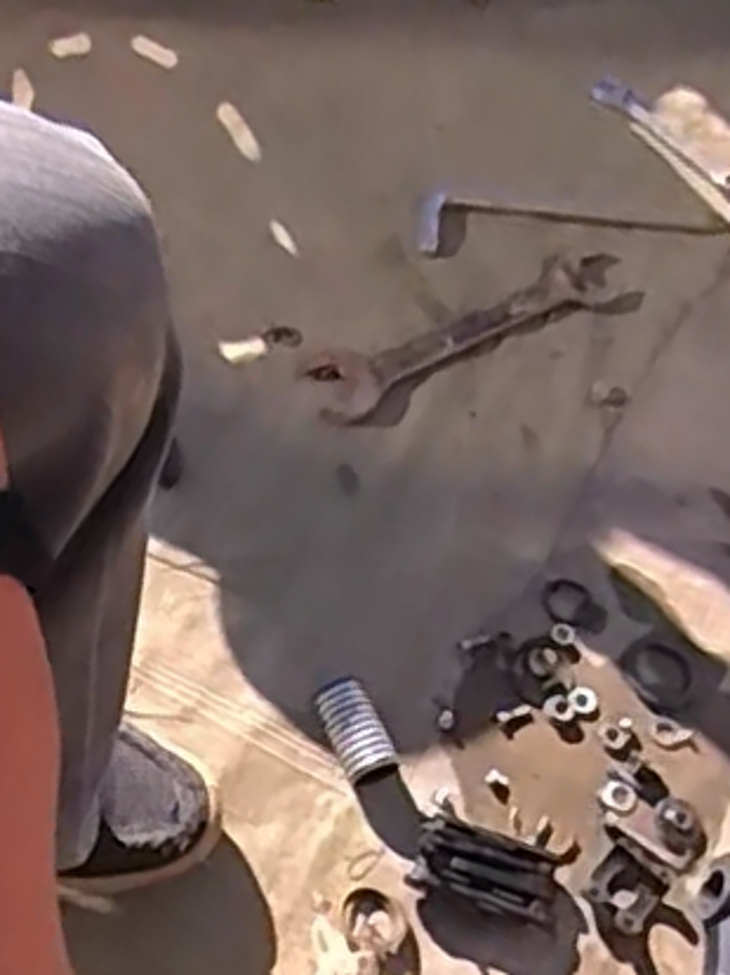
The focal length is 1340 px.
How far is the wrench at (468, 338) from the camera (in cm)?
98.6
